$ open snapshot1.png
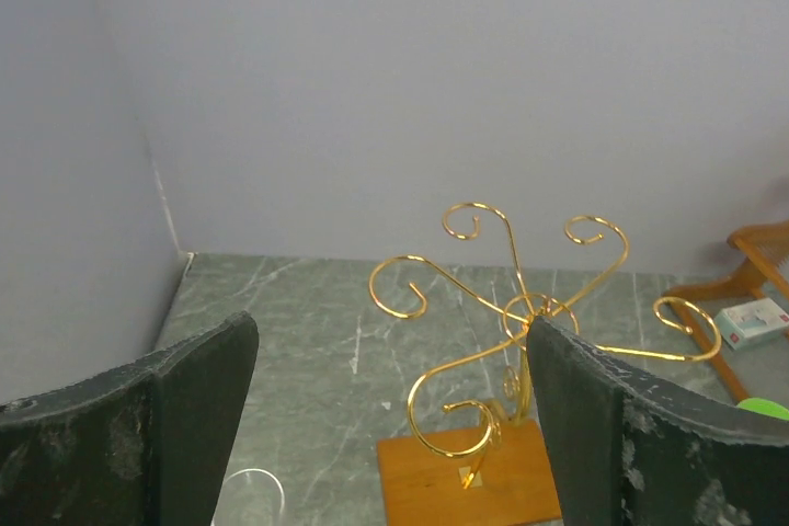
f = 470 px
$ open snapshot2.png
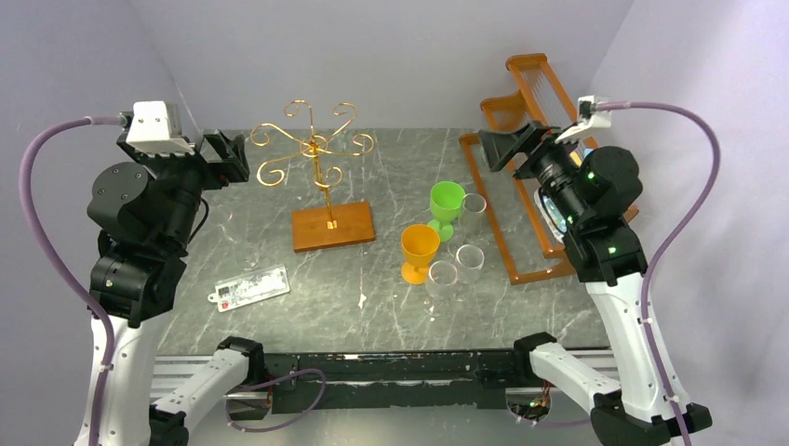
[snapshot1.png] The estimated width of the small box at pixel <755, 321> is 6.7 centimeters.
